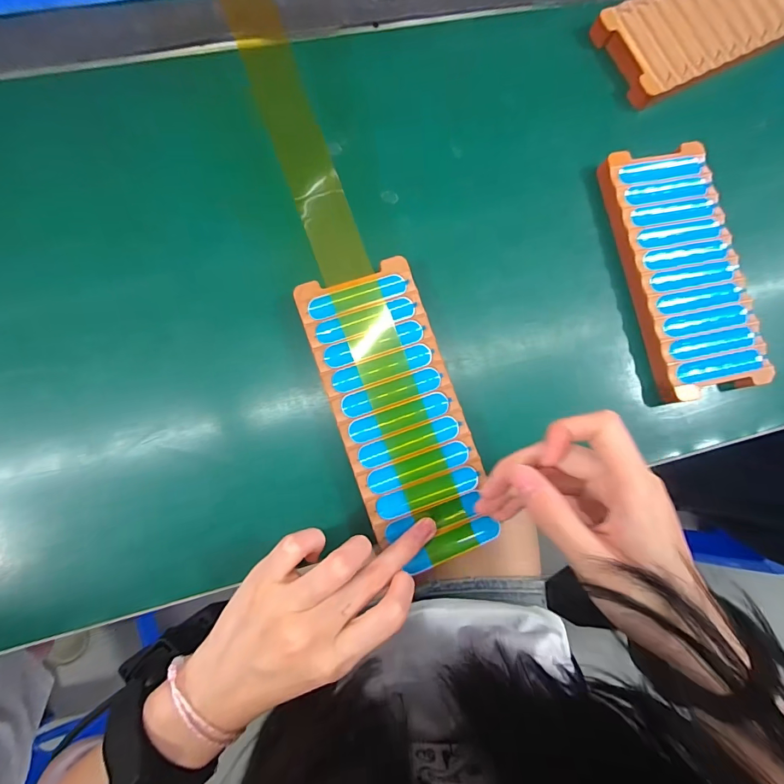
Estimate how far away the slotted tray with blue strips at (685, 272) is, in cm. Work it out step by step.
Edge pixels: (625, 152), (695, 400)
Actual size ≈ 17.8 cm
Size in the image = √((695 − 625)² + (400 − 152)²) = 258 px
Focal length ≈ 410 px
Distance = focal length × actual size / size in the image = 410 × 17.8 / 258 = 28.3 cm
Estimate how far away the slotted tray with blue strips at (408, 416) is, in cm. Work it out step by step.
Edge pixels: (349, 280), (448, 561)
Actual size ≈ 17.7 cm
Size in the image = √((448 − 349)² + (561 − 280)²) = 298 px
Distance = focal length × actual size / size in the image = 410 × 17.7 / 298 = 24.4 cm
